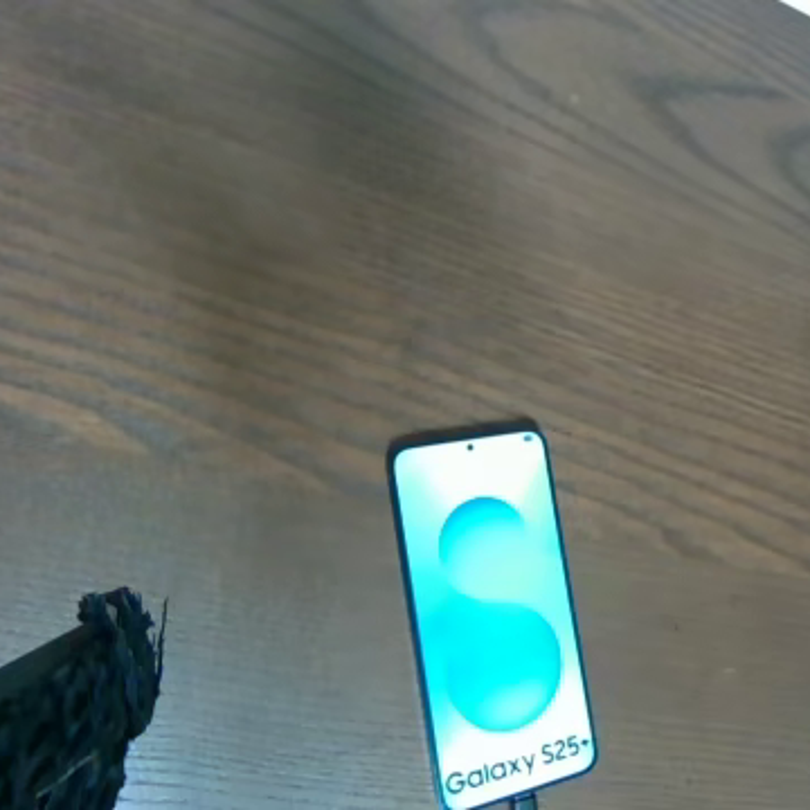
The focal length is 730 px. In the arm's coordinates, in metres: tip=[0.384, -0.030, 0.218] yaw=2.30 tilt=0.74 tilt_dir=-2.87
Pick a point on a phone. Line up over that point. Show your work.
Phone: pixel (471, 475)
Where the gripper would land: (280, 585)
Error right in the image ≈ 0.078 m
Error up in the image ≈ 0.047 m
Image right, in the arm's axes = (cos(yaw), sin(yaw)) = (cos(2.30), sin(2.30)) = (-0.666, 0.746)
Image up, in the arm's axes = (-sin(yaw), cos(yaw)) = (-0.746, -0.666)
Move = error right · image right + error up · image up = 0.078 · (-0.666, 0.746) + 0.047 · (-0.746, -0.666) = (-0.087, 0.027) m
Goal = tip + move = (0.384, -0.030) + (-0.087, 0.027) = (0.297, -0.003) m
Length of the move = √((-0.087)² + 0.027²) = 0.091 m
Lined up before moving (within 0.02 m)? 0.091 ≥ 0.02, so no
